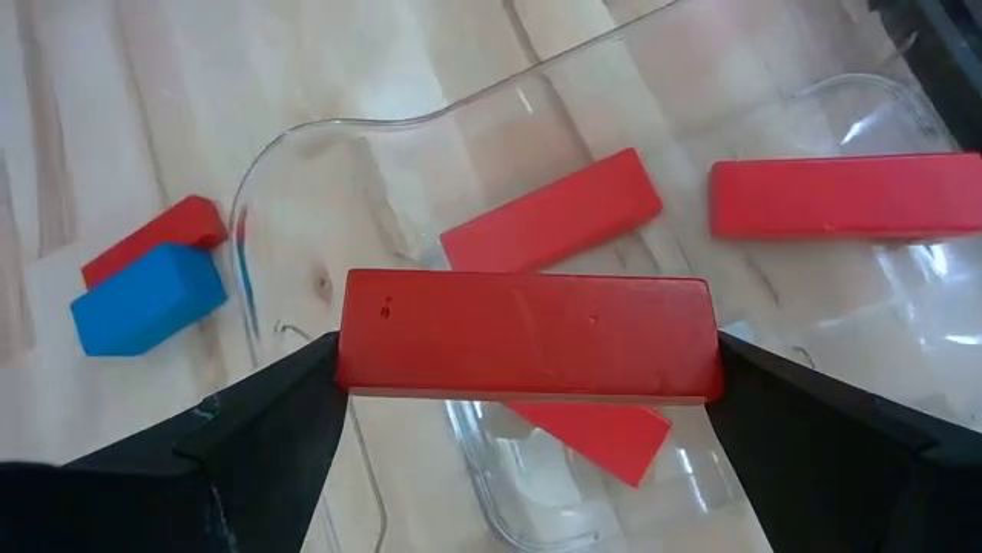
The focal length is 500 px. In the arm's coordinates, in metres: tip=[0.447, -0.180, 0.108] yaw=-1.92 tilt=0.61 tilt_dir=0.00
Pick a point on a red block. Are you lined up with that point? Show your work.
Red block: pixel (527, 338)
Where the gripper would land if it went straight down: (537, 357)
Gap right in the image ≈ 0.000 m
Gap up in the image ≈ 0.003 m
Image right, in the arm's axes = (cos(yaw), sin(yaw)) = (cos(-1.92), sin(-1.92)) = (-0.342, -0.940)
Image up, in the arm's axes = (-sin(yaw), cos(yaw)) = (0.940, -0.342)
Move = gap right × image right + gap up × image up = 0.000 × (-0.342, -0.940) + 0.003 × (0.940, -0.342) = (0.003, -0.001) m
Goal = tip + move = (0.447, -0.180) + (0.003, -0.001) = (0.450, -0.181) m
Length of the move = √(0.003² + (-0.001)²) = 0.003 m
Lined up (within 0.02 m)? 0.003 < 0.02, so yes
